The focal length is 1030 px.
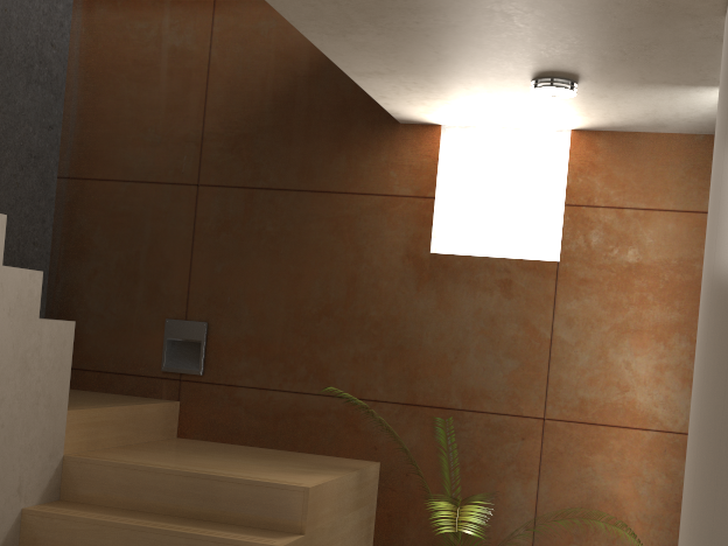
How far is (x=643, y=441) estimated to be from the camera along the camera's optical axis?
4.49 m

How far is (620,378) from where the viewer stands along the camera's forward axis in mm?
4543

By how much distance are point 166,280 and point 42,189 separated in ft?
2.58

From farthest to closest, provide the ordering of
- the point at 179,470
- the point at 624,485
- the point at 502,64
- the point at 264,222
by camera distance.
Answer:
the point at 264,222 → the point at 624,485 → the point at 179,470 → the point at 502,64

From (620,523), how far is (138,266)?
8.69 feet

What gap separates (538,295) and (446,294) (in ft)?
1.40

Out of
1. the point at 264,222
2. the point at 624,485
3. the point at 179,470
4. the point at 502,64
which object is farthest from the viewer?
the point at 264,222

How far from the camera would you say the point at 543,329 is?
4657 millimetres

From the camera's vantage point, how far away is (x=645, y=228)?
15.0 feet

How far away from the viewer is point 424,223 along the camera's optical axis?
4853 mm

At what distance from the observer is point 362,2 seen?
3223 millimetres

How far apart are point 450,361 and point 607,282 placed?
79 cm

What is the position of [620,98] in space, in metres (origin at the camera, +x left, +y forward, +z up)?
(-1.00, 4.07, 0.68)

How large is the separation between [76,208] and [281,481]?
2149mm

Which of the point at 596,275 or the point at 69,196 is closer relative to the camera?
the point at 596,275

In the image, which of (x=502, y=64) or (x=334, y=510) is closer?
(x=502, y=64)

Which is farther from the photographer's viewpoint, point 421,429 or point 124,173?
point 124,173

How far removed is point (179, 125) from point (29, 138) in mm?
724

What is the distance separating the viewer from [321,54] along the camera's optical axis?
5.07 meters

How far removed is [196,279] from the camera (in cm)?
516

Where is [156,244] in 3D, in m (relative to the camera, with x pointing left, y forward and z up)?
(1.03, 5.23, 0.14)

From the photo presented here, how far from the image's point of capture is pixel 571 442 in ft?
15.0

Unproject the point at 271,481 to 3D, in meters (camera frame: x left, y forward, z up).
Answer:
(0.35, 3.94, -0.80)
